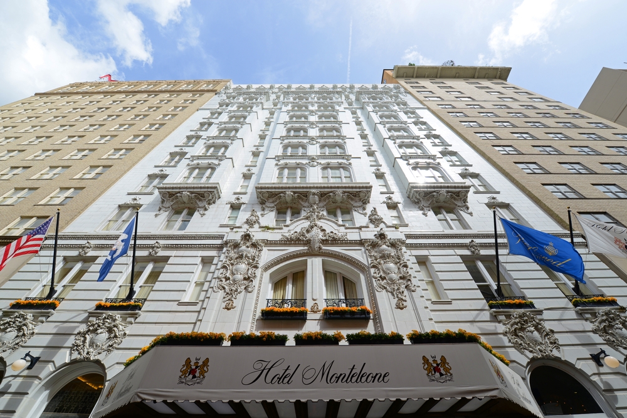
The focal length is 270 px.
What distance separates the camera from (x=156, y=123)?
3406cm

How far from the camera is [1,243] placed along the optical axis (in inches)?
690

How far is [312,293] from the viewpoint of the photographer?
1356 cm

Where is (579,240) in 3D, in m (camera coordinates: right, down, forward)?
(16.02, 1.89, 16.33)

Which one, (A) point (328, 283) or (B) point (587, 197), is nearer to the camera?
(A) point (328, 283)

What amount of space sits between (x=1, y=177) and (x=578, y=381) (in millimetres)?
42508

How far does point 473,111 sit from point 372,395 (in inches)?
1513

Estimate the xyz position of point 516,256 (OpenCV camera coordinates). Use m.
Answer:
(11.53, 2.66, 15.37)

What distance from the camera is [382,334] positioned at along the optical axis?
32.8 ft

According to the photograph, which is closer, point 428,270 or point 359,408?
point 359,408

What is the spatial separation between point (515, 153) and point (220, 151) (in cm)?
2826

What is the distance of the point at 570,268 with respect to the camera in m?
12.1

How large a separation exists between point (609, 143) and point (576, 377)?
28.7 meters

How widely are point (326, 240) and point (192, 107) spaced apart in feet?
110

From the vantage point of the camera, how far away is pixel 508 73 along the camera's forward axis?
170 ft

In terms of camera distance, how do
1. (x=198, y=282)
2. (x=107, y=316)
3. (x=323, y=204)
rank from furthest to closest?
(x=323, y=204)
(x=198, y=282)
(x=107, y=316)

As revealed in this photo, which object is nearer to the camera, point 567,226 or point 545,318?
point 545,318

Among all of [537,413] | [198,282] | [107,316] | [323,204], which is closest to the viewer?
[537,413]

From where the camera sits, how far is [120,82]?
54656mm

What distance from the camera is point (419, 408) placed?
31.0 feet

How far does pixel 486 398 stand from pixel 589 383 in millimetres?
5309

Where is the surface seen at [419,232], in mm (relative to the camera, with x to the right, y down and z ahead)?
(6635, 1448, 16938)

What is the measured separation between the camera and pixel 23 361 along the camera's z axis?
9.95 meters
